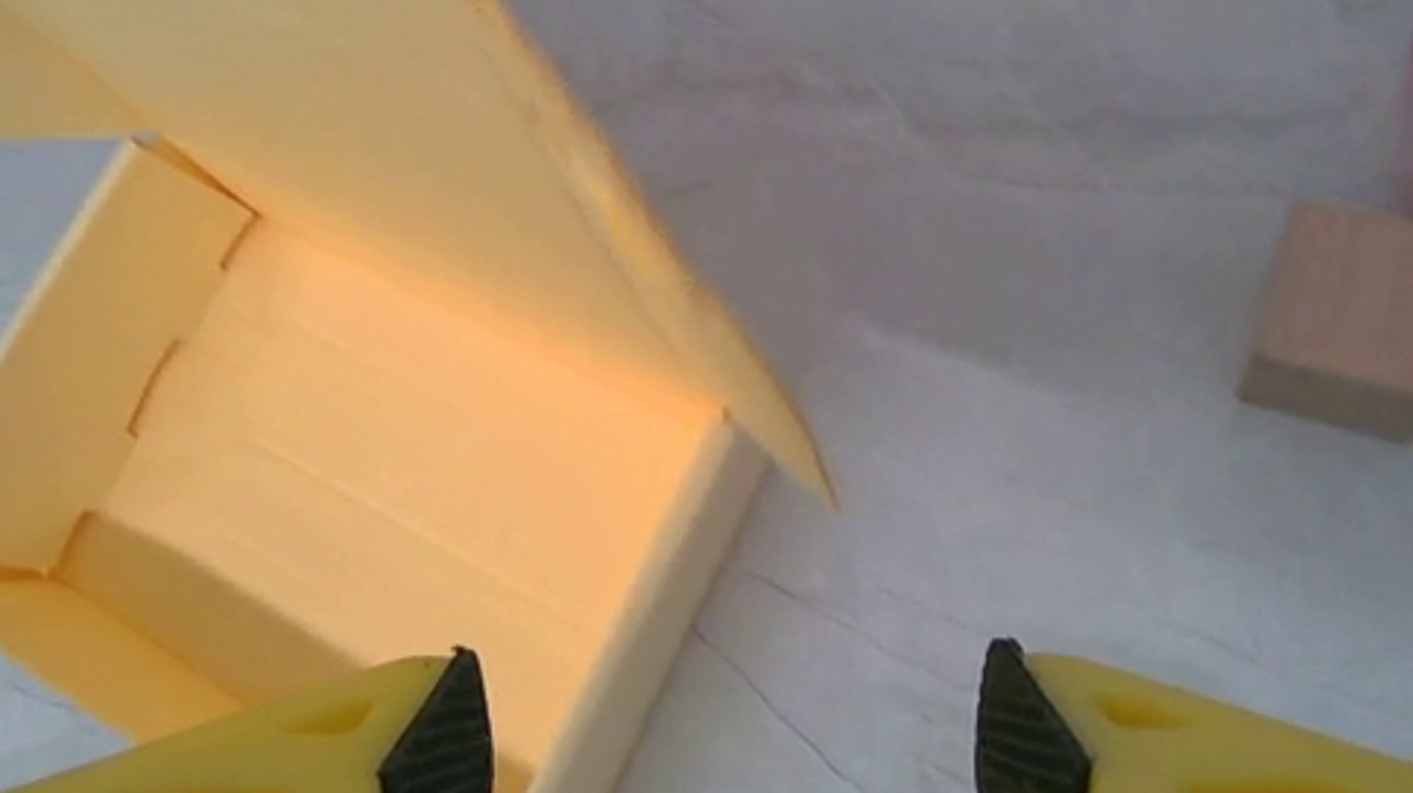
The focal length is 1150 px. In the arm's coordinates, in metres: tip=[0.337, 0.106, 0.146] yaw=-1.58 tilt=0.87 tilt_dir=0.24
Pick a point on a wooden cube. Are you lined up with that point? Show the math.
Wooden cube: pixel (1367, 317)
Going straight down, the gripper lands at: (939, 731)
Gap right in the image ≈ 0.078 m
Gap up in the image ≈ 0.062 m
Image right, in the arm's axes = (cos(yaw), sin(yaw)) = (cos(-1.58), sin(-1.58)) = (-0.009, -1.000)
Image up, in the arm's axes = (-sin(yaw), cos(yaw)) = (1.000, -0.009)
Move = gap right · image right + gap up · image up = 0.078 · (-0.009, -1.000) + 0.062 · (1.000, -0.009) = (0.061, -0.079) m
New position = tip + move = (0.337, 0.106) + (0.061, -0.079) = (0.398, 0.027) m
Length of the move = √(0.061² + (-0.079)²) = 0.100 m
Lined up (within 0.02 m)? 0.100 ≥ 0.02, so no
